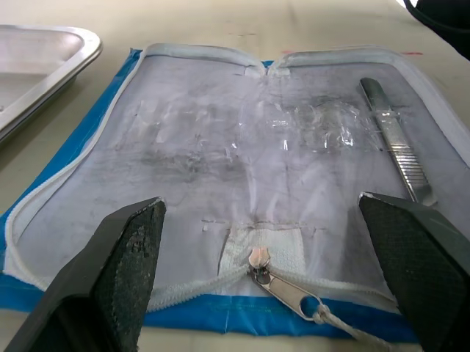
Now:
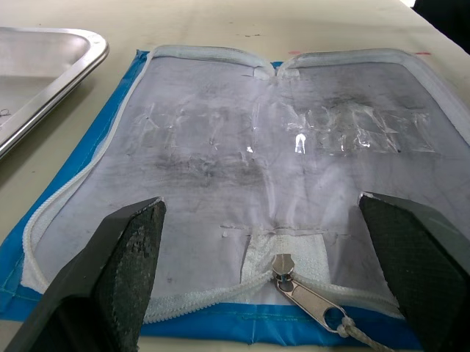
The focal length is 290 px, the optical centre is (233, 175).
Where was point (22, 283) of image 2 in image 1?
[4, 271]
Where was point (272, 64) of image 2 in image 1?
[263, 63]
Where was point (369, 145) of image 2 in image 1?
[351, 143]
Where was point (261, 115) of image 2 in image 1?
[249, 113]
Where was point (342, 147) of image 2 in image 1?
[325, 144]
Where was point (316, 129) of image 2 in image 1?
[301, 126]
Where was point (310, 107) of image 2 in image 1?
[297, 105]
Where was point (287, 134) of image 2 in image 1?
[272, 131]
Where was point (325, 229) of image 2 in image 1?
[304, 224]
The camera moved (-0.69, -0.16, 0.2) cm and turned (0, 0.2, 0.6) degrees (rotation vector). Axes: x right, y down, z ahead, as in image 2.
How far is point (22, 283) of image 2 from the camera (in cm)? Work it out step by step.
In image 1: (4, 271)
Lens distortion: small
Without the rotation = (4, 271) rotated by (0, -0.2, -0.6) degrees = (3, 274)
Shift in x = 3 - 22 = -19 px
Pixels from centre = 3 - 233 = -230 px
Depth = (focal length × move right - pixels from centre × move ahead) / shift = (290 × (-0.69) - (-230) × 0.2) / (-19) = (-200.1 - (-46)) / (-19) = -154.1 / (-19) = 8.1 cm
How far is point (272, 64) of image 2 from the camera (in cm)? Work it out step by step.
In image 1: (263, 63)
Lens distortion: small
Without the rotation = (263, 63) rotated by (0, -0.2, -0.6) degrees = (261, 63)
Shift in x = 261 - 272 = -11 px
Pixels from centre = 261 - 233 = 28 px
Depth = (focal length × move right - pixels from centre × move ahead) / shift = (290 × (-0.69) - 28 × 0.2) / (-11) = (-200.1 - 5.6) / (-11) = -205.7 / (-11) = 18.7 cm
